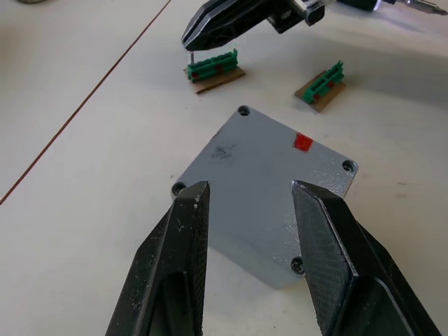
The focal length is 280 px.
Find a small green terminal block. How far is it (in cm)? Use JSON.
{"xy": [214, 66], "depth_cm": 23.1}
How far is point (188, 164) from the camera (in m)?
0.197
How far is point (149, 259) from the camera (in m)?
0.063
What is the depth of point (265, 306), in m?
0.155
